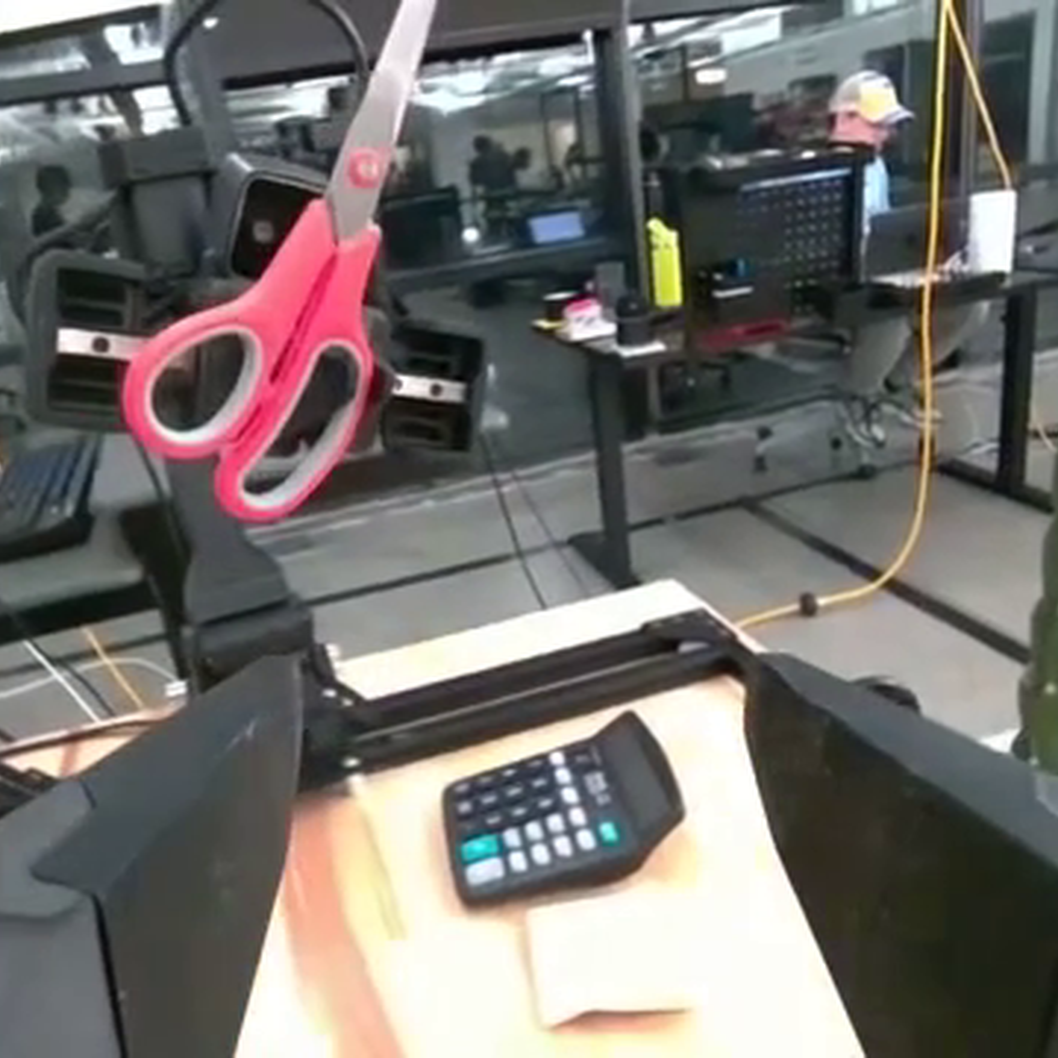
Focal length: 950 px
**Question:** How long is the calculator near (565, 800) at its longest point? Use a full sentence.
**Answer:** A ruler laid along the calculator near (565, 800) would read about 15.2 cm.

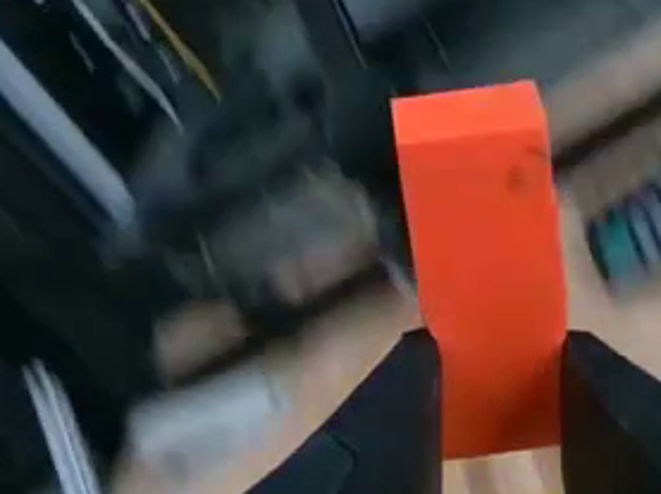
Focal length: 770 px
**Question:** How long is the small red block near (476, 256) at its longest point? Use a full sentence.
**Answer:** A ruler laid along the small red block near (476, 256) would read about 5.1 cm.

